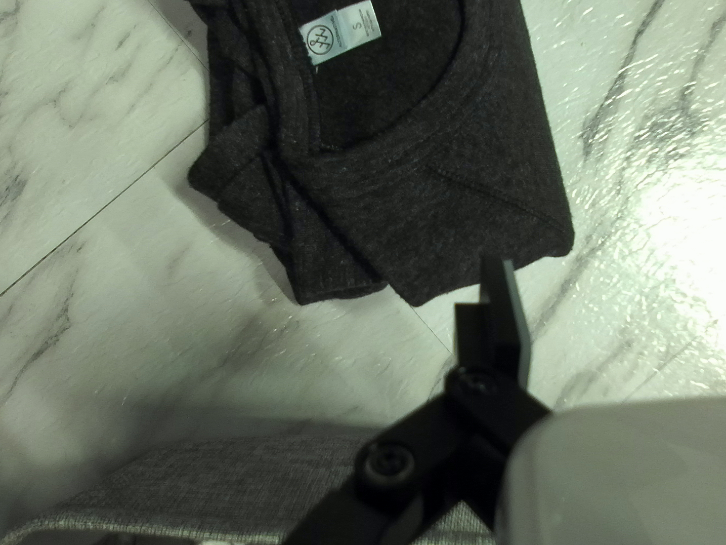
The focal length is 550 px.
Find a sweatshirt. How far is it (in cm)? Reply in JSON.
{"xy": [494, 190], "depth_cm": 28.3}
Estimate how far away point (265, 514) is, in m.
0.248
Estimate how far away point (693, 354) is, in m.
0.353
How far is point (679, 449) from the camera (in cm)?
7.4
